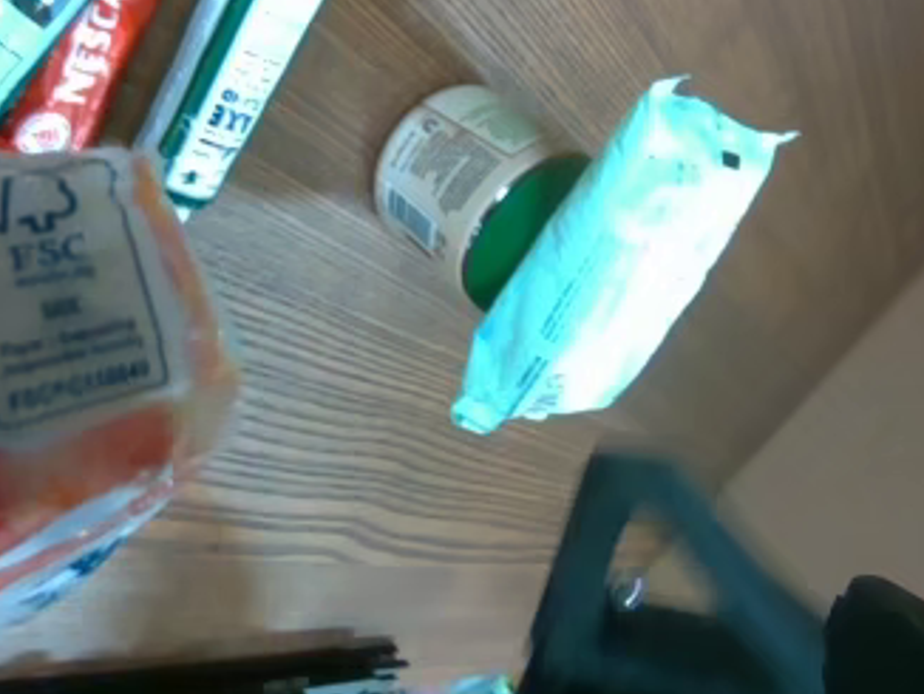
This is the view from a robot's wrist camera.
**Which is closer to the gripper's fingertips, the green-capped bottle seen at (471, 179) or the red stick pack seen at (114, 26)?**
red stick pack

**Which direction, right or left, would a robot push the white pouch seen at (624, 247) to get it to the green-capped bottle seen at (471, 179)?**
left

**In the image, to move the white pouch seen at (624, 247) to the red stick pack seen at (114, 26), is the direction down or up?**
up

